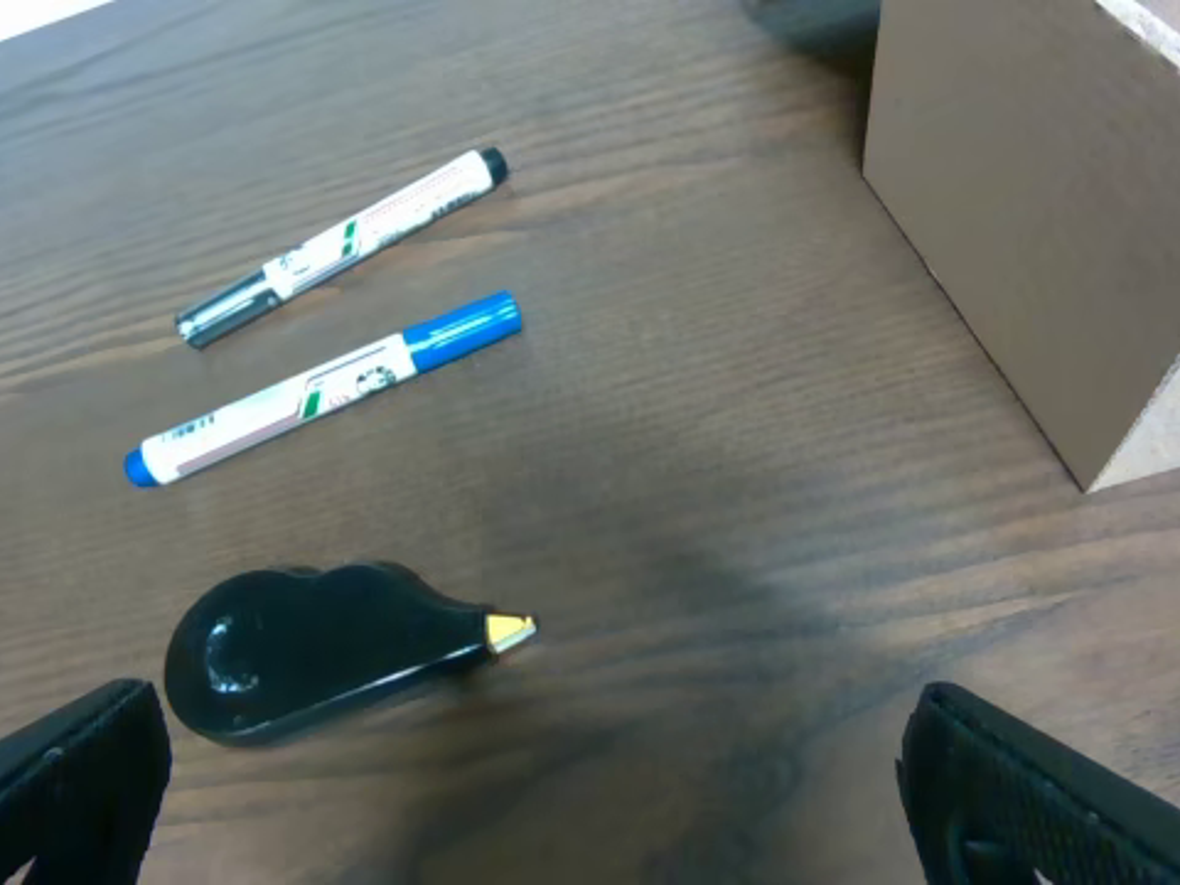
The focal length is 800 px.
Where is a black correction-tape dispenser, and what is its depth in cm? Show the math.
Pixel: (301, 642)
Opposite edges: (319, 574), (367, 704)
Size in the image = sqrt((367 - 319)**2 + (704 - 574)**2) = 139 px
Real size ~ 3.8 cm
Depth = focal length * real size / size in the image = 800 * 3.8 / 139 = 21.9 cm
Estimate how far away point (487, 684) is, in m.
0.204
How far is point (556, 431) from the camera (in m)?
0.243
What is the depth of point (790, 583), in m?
0.200
